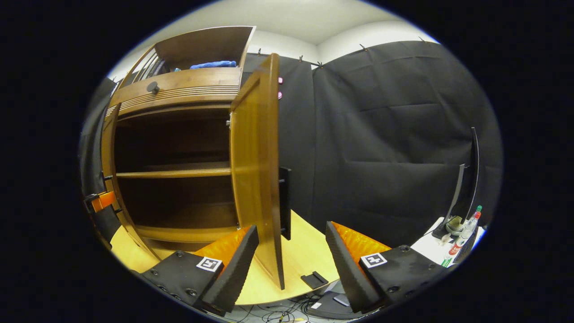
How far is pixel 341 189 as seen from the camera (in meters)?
1.03

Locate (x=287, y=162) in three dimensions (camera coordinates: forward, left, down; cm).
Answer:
(113.9, 0.8, -2.2)

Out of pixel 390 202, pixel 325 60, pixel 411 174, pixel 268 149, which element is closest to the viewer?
pixel 268 149

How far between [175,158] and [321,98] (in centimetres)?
119.7

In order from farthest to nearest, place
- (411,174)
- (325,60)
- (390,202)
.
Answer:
(325,60)
(390,202)
(411,174)

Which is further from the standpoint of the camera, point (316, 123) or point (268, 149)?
point (316, 123)

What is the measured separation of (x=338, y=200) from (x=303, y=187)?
0.32 meters

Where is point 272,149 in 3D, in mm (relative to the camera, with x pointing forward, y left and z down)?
(163, 18, -20)

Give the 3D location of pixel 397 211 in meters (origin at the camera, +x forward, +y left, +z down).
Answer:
(0.681, -0.688, 0.330)

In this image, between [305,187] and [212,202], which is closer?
[212,202]

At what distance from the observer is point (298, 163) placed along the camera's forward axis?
1.17 m

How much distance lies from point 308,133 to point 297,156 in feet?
0.80

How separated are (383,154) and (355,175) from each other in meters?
0.27

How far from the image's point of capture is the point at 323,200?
1177 millimetres

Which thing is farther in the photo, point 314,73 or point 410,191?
point 314,73

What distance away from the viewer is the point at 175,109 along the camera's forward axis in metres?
0.29

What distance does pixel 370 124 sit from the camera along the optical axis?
0.81 m

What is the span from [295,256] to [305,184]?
2.538 feet

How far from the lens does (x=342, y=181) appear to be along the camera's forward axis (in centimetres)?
102.7

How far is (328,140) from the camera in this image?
1106mm

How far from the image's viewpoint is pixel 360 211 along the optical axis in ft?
2.97

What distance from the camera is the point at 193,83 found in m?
0.29

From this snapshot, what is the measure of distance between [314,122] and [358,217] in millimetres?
942
